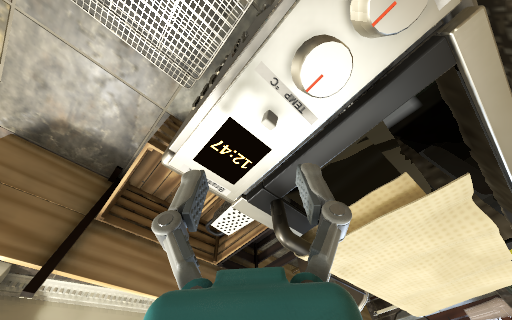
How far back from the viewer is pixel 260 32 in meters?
0.141

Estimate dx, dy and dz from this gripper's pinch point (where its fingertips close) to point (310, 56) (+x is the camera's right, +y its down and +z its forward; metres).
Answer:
(0.039, -0.081, 0.009)

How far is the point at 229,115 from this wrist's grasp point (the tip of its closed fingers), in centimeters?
7.5

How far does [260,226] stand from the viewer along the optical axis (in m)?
0.713

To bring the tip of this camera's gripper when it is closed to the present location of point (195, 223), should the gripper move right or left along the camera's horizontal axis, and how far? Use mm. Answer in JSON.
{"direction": "left", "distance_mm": 28}

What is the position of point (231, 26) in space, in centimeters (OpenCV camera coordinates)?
(-5.7, -31.3, 45.8)

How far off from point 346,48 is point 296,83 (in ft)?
0.125

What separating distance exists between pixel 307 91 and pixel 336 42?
33 mm

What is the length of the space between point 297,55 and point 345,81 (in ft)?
0.127

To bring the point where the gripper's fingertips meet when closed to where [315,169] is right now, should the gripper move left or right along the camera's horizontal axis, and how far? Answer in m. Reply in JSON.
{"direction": "right", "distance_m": 0.037}

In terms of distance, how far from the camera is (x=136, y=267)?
2.100 ft

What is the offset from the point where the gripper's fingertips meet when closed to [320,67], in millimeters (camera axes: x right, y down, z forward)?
(46, -76, 13)

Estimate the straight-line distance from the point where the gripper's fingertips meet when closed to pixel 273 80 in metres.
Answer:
0.086

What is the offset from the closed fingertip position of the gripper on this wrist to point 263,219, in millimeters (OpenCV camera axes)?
(12, 63, 130)

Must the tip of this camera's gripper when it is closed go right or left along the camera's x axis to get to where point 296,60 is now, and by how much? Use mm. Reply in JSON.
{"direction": "right", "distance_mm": 31}

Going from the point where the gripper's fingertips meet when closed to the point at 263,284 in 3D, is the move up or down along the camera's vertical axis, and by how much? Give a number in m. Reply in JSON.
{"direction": "down", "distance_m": 0.023}

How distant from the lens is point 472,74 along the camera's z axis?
0.149 metres

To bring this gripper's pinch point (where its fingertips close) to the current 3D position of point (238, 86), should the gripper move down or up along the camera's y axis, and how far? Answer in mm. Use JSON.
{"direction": "up", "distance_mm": 72}

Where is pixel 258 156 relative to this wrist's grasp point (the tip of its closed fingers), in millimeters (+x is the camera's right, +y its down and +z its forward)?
(5, -17, 75)

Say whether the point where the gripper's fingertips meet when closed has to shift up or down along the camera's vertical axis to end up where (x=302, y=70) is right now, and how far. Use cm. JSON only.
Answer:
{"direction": "up", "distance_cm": 7.4}
